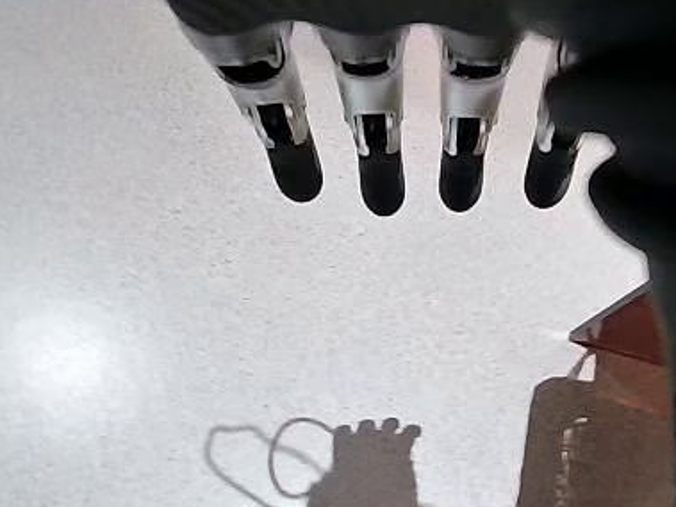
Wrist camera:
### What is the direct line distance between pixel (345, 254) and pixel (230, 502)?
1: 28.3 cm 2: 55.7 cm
1: 28.3 cm

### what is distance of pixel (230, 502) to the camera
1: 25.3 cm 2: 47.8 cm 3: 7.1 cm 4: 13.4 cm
2: 47.8 cm

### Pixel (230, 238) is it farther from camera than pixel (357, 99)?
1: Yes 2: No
1: Yes

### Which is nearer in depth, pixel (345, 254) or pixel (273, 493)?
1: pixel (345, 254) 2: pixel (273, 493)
2: pixel (273, 493)

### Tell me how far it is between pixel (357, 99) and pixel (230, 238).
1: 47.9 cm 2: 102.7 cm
1: 47.9 cm

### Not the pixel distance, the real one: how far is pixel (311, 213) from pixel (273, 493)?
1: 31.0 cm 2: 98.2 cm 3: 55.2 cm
1: 31.0 cm

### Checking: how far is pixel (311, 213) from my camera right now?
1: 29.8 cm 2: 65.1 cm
2: 65.1 cm

